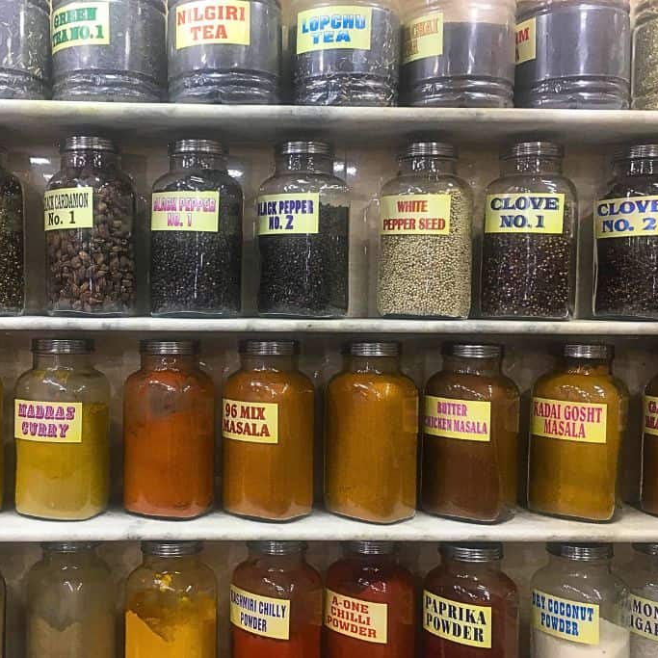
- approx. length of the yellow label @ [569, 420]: 0.11 m
